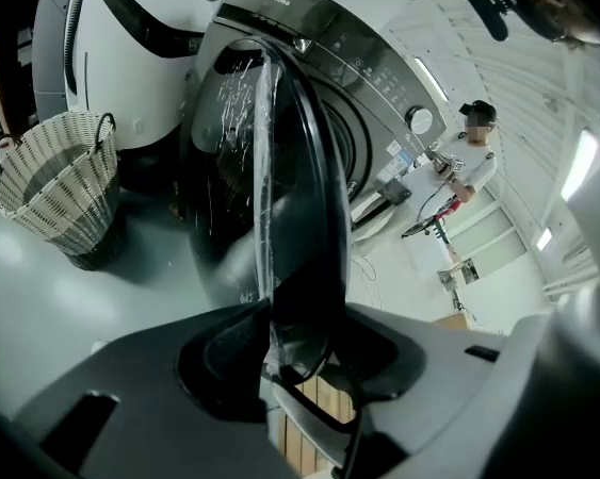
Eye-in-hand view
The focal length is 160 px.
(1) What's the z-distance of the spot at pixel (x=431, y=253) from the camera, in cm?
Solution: It's roughly 286.5 cm from the lens.
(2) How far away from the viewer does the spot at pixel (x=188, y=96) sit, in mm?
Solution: It's roughly 479 mm from the lens.
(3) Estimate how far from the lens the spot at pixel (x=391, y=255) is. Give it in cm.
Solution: Its depth is about 224.4 cm.
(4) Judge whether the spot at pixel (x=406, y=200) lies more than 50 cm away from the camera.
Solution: yes
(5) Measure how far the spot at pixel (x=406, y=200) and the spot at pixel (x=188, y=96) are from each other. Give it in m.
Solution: Roughly 1.473 m in a straight line.
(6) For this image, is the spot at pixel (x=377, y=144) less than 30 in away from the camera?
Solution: yes
